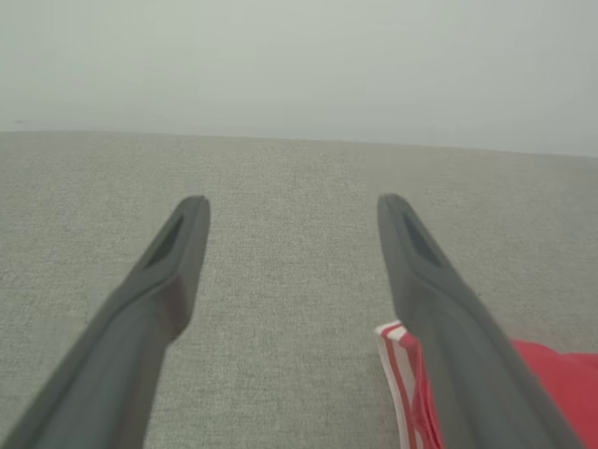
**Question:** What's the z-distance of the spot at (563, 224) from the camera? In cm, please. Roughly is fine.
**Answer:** 37 cm or so.

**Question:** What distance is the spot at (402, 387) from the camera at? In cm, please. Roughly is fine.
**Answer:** Estimated at 23 cm.

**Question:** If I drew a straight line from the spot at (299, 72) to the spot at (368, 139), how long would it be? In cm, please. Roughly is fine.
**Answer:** Around 16 cm, point to point.

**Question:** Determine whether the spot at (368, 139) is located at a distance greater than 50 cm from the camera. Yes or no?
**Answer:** yes

